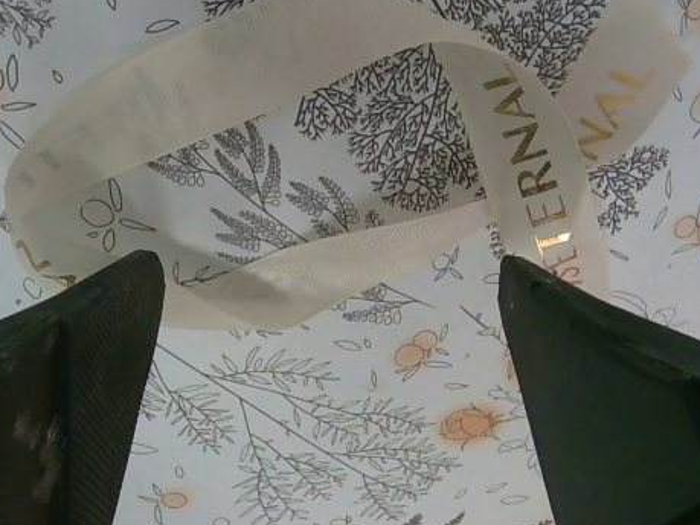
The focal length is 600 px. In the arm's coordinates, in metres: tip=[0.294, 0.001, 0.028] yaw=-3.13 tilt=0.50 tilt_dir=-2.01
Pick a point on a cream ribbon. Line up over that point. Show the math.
Cream ribbon: at (243, 66)
Spot straight below the gripper: (313, 229)
Error right in the picture ≈ -0.016 m
Error up in the picture ≈ 0.046 m
Picture right, in the arm's axes = (cos(yaw), sin(yaw)) = (cos(-3.13), sin(-3.13)) = (-1.000, -0.012)
Picture up, in the arm's axes = (-sin(yaw), cos(yaw)) = (0.012, -1.000)
Move = error right · picture right + error up · picture up = -0.016 · (-1.000, -0.012) + 0.046 · (0.012, -1.000) = (0.017, -0.046) m
Goal = tip + move = (0.294, 0.001) + (0.017, -0.046) = (0.311, -0.045) m
Length of the move = √(0.017² + (-0.046)²) = 0.049 m
Lined up to begin with (within 0.02 m)? 0.049 ≥ 0.02, so no
